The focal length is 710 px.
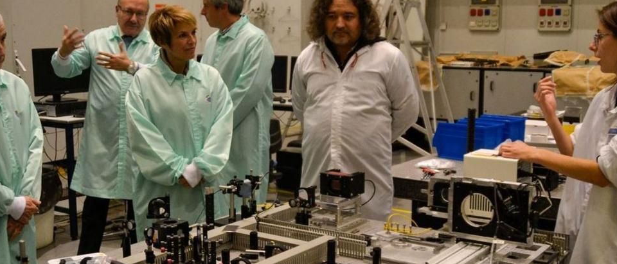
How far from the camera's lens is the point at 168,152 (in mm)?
2498

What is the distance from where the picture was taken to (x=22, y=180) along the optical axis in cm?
235

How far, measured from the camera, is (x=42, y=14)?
19.2 ft

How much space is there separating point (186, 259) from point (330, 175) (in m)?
0.54

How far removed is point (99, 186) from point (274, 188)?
7.87 ft

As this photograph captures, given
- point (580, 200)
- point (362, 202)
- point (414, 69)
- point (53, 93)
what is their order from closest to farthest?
point (580, 200), point (362, 202), point (53, 93), point (414, 69)

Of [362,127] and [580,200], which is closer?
[580,200]

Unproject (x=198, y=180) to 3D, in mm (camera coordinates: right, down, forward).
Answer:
(-397, 174, 2531)

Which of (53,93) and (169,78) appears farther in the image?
(53,93)

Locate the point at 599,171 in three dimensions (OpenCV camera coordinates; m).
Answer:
(0.79, 0.11, 1.95)

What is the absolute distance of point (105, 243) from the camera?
4.28 metres

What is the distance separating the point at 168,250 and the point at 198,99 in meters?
1.01

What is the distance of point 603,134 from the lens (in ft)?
6.77

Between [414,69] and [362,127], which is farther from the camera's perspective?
[414,69]

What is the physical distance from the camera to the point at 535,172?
2854 millimetres

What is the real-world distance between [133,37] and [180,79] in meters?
1.11

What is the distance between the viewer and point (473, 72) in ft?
21.7

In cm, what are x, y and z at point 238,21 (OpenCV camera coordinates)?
(-36, -56, 357)

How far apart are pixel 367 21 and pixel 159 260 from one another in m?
1.43

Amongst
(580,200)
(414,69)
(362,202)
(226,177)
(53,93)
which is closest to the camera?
(580,200)

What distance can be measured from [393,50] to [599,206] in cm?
105

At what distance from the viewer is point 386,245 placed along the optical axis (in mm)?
1970

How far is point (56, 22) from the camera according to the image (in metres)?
5.96
